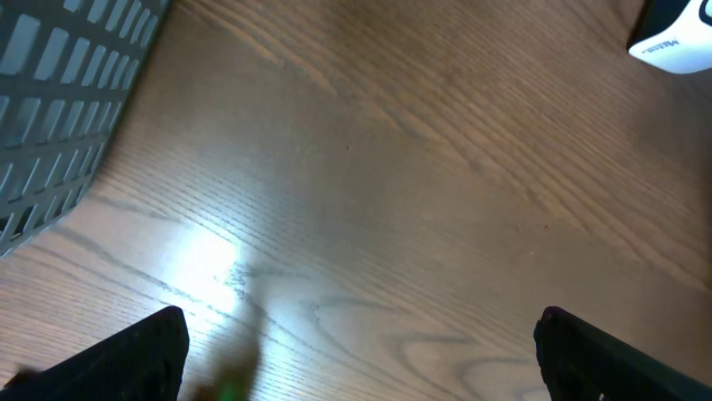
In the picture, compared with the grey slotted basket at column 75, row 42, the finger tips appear lower.
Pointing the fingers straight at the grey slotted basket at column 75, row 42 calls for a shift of 15.1 cm to the left and 6.4 cm up.
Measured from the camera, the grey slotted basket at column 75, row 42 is 19.1 cm away.
